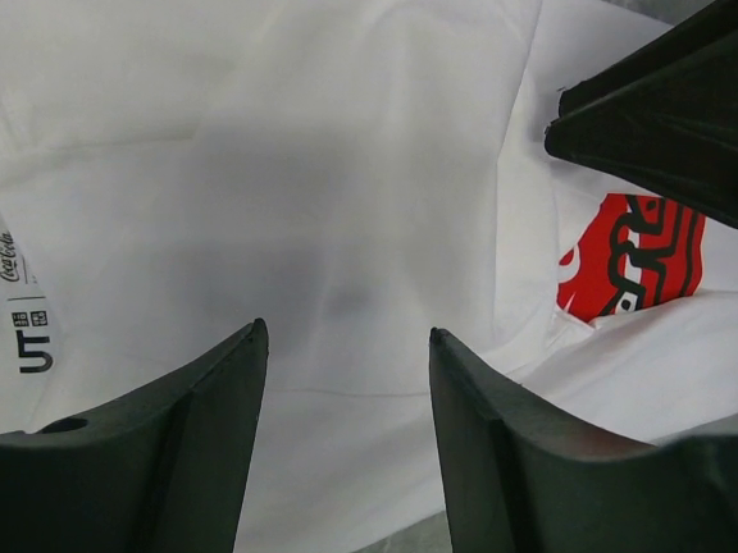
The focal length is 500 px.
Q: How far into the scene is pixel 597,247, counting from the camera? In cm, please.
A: approx. 28.4 centimeters
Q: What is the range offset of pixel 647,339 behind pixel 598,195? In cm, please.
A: approx. 6.6 centimeters
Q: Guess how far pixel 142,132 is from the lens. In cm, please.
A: approx. 16.4 centimeters
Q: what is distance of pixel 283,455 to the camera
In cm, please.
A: approx. 21.9 centimeters
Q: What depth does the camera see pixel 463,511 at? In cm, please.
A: approx. 9.9 centimeters
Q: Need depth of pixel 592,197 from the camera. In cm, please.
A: approx. 24.6 centimeters
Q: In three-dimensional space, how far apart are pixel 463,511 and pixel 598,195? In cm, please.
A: approx. 19.5 centimeters
